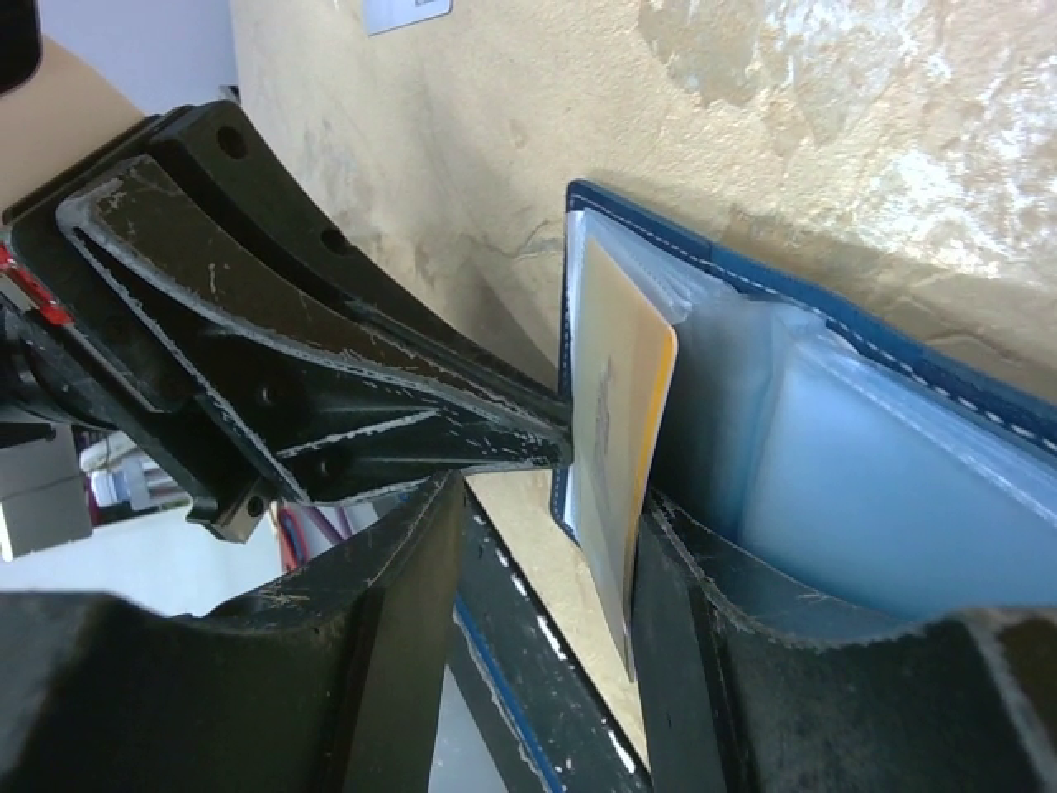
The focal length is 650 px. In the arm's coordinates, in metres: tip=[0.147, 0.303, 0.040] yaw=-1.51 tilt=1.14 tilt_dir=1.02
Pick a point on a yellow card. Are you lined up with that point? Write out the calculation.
Yellow card: pixel (625, 342)
Going straight down, the gripper lands at: (590, 471)
Offset right in the image ~ 0.016 m
Offset up in the image ~ 0.035 m
Image right, in the arm's axes = (cos(yaw), sin(yaw)) = (cos(-1.51), sin(-1.51)) = (0.061, -0.998)
Image up, in the arm's axes = (-sin(yaw), cos(yaw)) = (0.998, 0.061)
Move = offset right * image right + offset up * image up = 0.016 * (0.061, -0.998) + 0.035 * (0.998, 0.061) = (0.036, -0.014) m
Target = tip + move = (0.147, 0.303) + (0.036, -0.014) = (0.183, 0.289) m
Length of the move = sqrt(0.036**2 + (-0.014)**2) = 0.039 m
Lined up (within 0.02 m)? 0.039 >= 0.02, so no
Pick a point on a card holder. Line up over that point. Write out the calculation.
Card holder: pixel (882, 471)
Going straight down, the gripper lands at: (590, 471)
Offset right in the image ~ 0.067 m
Offset up in the image ~ 0.025 m
Image right, in the arm's axes = (cos(yaw), sin(yaw)) = (cos(-1.51), sin(-1.51)) = (0.061, -0.998)
Image up, in the arm's axes = (-sin(yaw), cos(yaw)) = (0.998, 0.061)
Move = offset right * image right + offset up * image up = 0.067 * (0.061, -0.998) + 0.025 * (0.998, 0.061) = (0.029, -0.065) m
Target = tip + move = (0.147, 0.303) + (0.029, -0.065) = (0.176, 0.238) m
Length of the move = sqrt(0.029**2 + (-0.065)**2) = 0.071 m
Lined up to begin with (within 0.02 m)? 0.071 >= 0.02, so no
